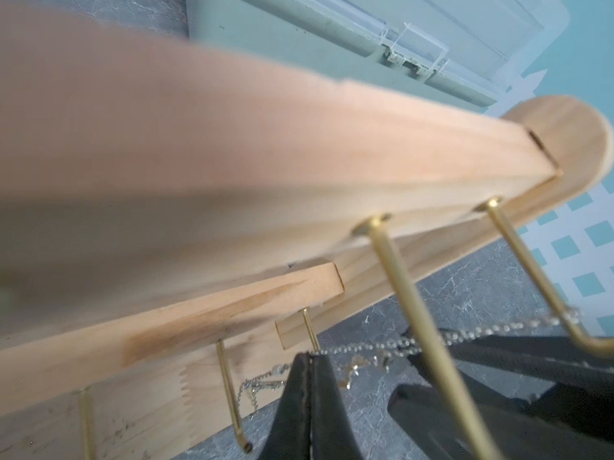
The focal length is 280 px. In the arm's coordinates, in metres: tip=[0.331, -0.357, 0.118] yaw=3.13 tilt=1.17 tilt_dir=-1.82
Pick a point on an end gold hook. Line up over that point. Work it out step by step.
End gold hook: pixel (534, 271)
Going straight down, the gripper lands at: (230, 398)
Offset right in the picture ≈ 0.016 m
Offset up in the picture ≈ 0.010 m
Picture right, in the arm's axes = (cos(yaw), sin(yaw)) = (cos(3.13), sin(3.13)) = (-1.000, 0.012)
Picture up, in the arm's axes = (-sin(yaw), cos(yaw)) = (-0.012, -1.000)
Move = offset right × picture right + offset up × picture up = 0.016 × (-1.000, 0.012) + 0.010 × (-0.012, -1.000) = (-0.016, -0.010) m
Target = tip + move = (0.331, -0.357) + (-0.016, -0.010) = (0.315, -0.367) m
Distance to move = √((-0.016)² + (-0.010)²) = 0.019 m
Lined up before moving (within 0.02 m)? 0.019 < 0.02, so yes
